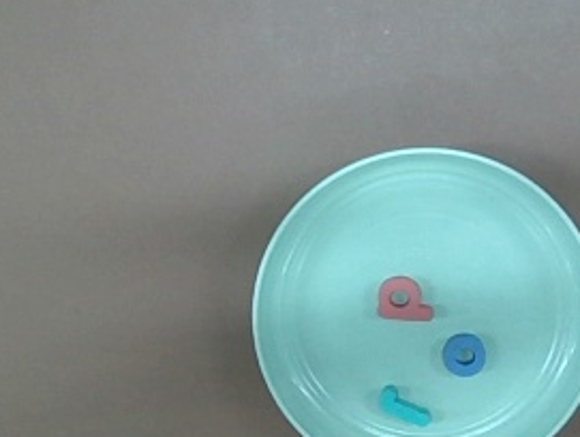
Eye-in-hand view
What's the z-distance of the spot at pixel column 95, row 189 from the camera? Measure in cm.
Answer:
51cm
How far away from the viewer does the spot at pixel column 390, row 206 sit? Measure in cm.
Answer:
48cm
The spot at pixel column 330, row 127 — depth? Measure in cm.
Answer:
48cm
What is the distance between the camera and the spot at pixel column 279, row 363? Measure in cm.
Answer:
49cm
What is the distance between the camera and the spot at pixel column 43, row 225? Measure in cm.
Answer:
52cm
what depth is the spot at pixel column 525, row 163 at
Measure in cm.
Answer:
47cm
